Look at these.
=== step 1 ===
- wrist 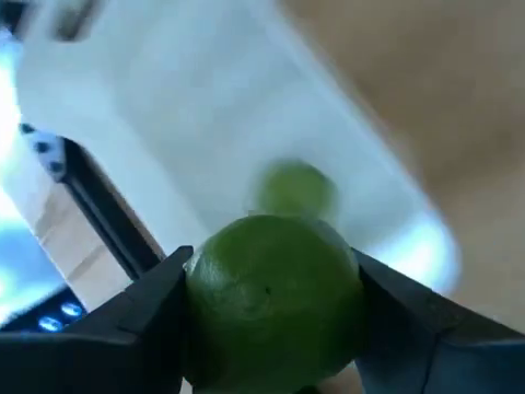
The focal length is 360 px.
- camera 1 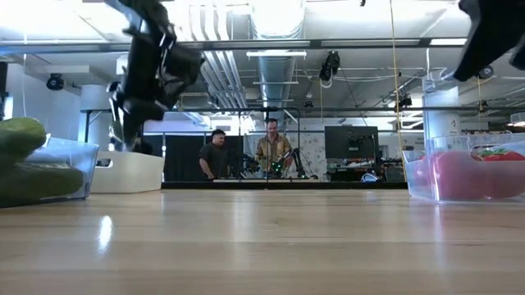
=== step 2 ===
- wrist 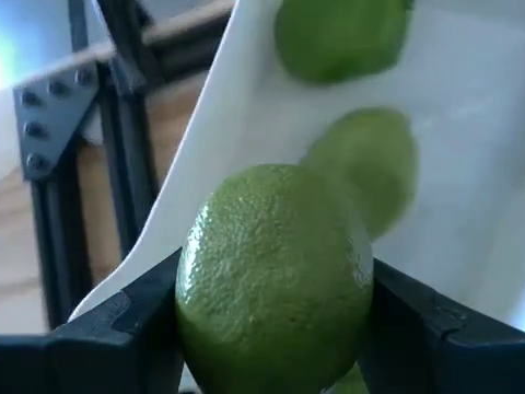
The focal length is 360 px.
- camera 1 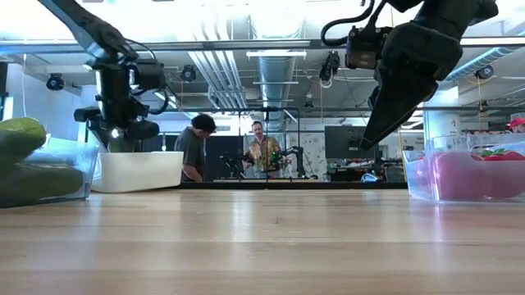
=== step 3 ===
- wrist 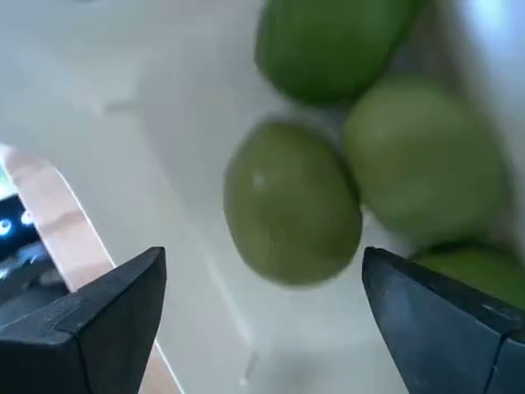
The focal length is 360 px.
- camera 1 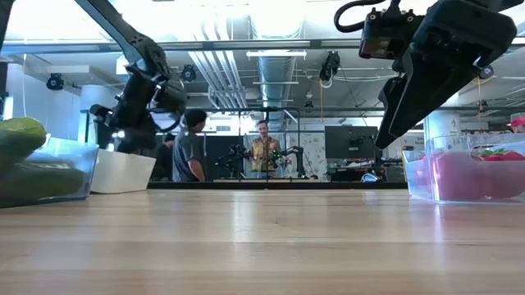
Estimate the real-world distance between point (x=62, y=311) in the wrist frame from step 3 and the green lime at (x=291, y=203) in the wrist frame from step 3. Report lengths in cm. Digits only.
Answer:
7.5
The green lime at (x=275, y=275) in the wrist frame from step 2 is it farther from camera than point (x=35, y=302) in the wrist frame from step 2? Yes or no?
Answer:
no
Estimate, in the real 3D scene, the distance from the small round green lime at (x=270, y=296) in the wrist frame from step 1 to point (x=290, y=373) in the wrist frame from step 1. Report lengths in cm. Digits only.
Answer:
1.8
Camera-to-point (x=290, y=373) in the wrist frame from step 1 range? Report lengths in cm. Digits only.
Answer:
7.6
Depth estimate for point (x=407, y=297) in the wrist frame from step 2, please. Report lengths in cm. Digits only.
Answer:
7.4
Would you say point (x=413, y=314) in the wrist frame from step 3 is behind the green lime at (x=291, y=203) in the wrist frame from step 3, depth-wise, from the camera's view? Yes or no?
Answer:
no
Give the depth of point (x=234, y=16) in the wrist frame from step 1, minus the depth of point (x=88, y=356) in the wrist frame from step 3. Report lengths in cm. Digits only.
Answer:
14.7
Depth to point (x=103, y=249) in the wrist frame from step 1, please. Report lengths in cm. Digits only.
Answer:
31.5
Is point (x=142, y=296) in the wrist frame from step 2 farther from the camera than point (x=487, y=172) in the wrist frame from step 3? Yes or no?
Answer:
no
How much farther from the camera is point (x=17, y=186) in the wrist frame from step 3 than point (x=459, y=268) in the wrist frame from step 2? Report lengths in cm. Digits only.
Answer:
11.0
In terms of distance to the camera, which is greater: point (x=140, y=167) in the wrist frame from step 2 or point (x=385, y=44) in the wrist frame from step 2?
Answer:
point (x=140, y=167) in the wrist frame from step 2
